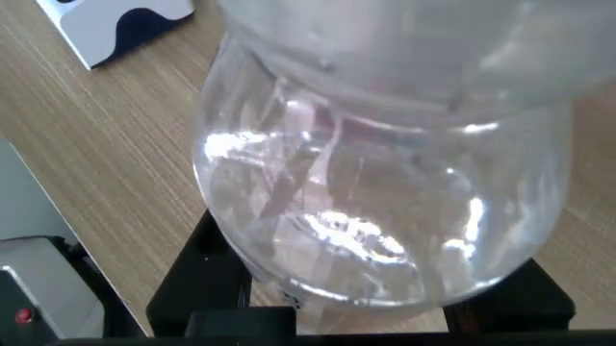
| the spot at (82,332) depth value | 28.5in |
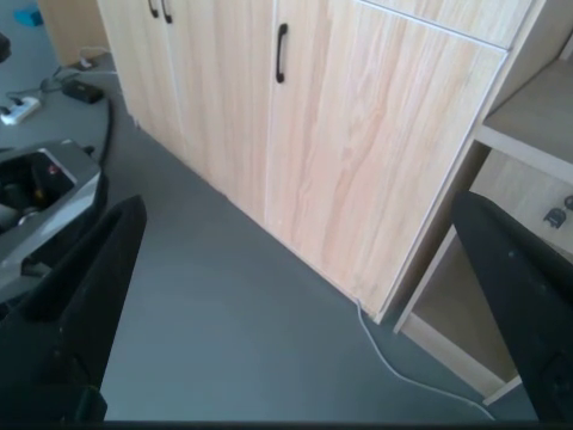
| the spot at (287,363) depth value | 36.7in |
